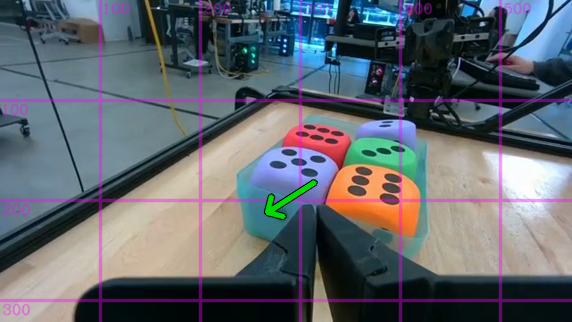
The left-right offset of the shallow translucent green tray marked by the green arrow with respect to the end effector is 3.1 cm left.
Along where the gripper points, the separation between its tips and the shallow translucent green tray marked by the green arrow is 16.0 cm.
